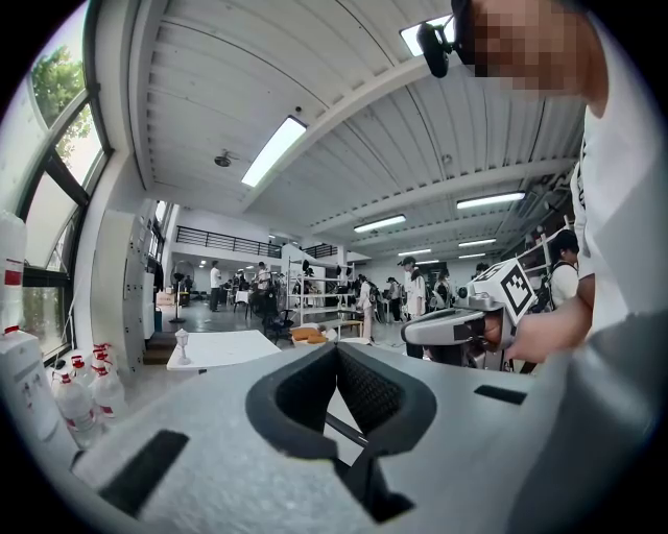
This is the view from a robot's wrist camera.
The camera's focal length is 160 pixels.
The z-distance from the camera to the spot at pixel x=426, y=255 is 4821 millimetres.
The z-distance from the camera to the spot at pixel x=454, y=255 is 4502 millimetres.
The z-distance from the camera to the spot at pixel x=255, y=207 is 3159 millimetres.
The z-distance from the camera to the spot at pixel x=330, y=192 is 2759 millimetres.
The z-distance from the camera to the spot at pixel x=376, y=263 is 5113 millimetres.
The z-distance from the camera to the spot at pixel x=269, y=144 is 1257 millimetres.
